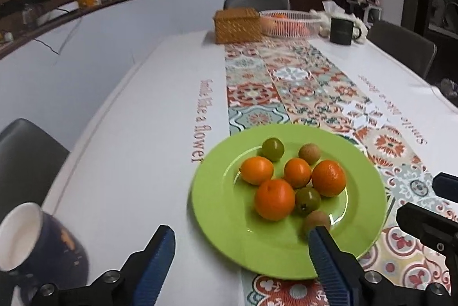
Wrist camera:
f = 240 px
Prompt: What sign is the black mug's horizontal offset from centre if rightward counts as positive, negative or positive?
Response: Positive.

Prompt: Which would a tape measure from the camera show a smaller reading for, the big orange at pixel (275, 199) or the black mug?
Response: The big orange.

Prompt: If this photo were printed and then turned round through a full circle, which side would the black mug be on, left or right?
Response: Right.

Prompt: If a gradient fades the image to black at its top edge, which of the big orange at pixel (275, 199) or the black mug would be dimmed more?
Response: The black mug.

